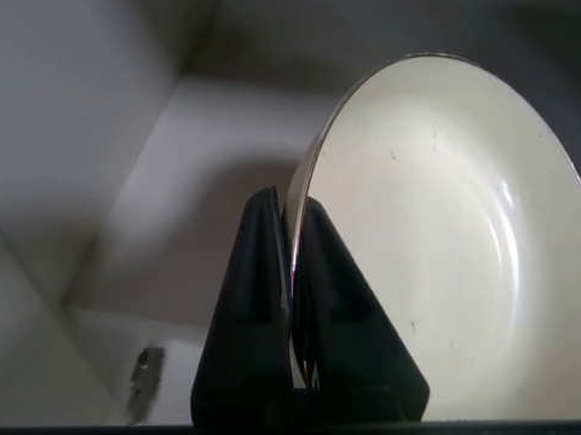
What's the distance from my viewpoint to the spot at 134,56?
8.7in.
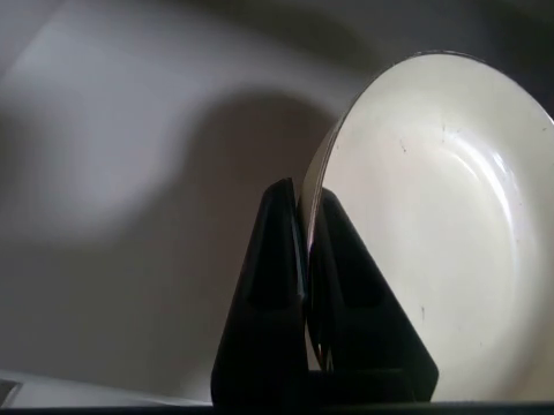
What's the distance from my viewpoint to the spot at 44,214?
5.3in.
